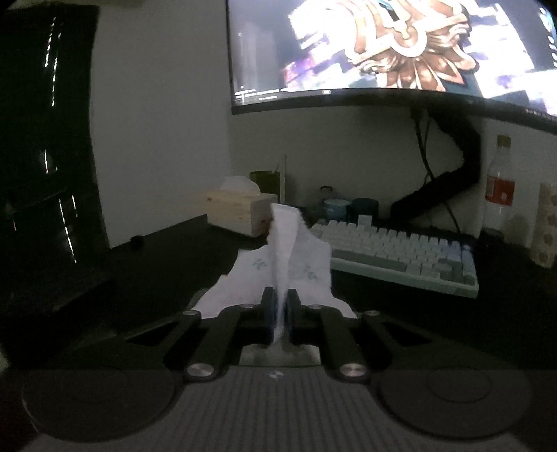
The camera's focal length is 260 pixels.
depth reading for the spot at x=206, y=37: 694 millimeters
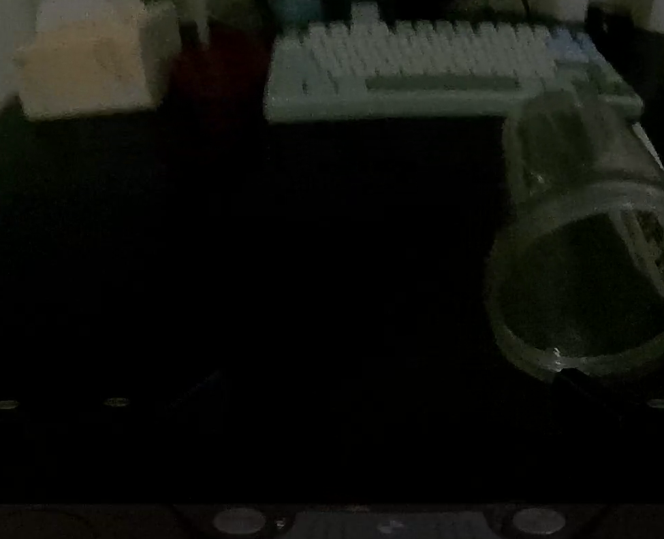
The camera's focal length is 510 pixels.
depth reading for the spot at x=383, y=45: 396 millimeters
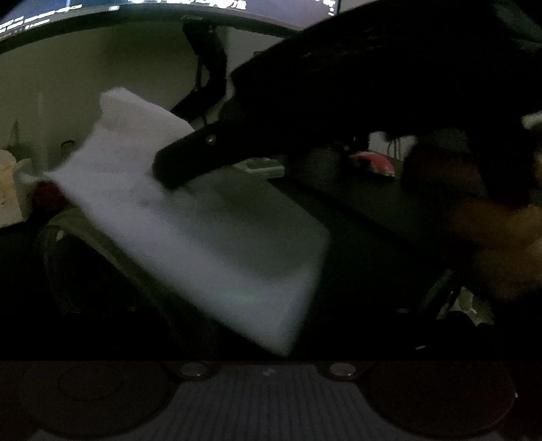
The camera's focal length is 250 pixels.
depth reading for the spot at x=172, y=75: 486 millimeters
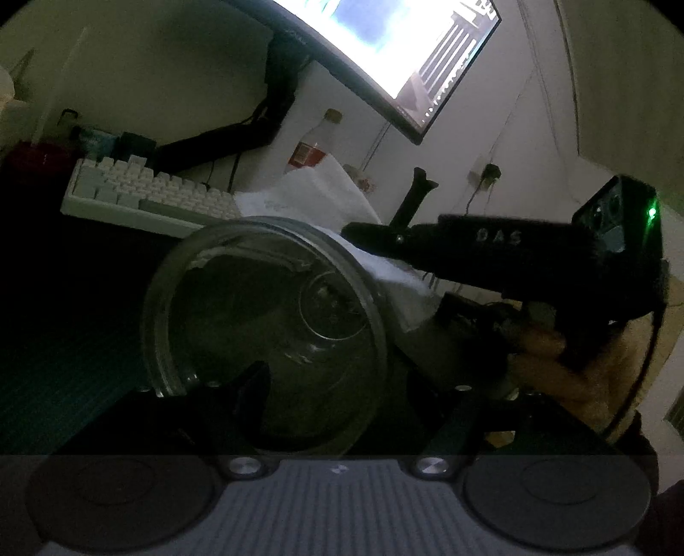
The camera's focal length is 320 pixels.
depth reading for the spot at x=508, y=501: 42 millimeters
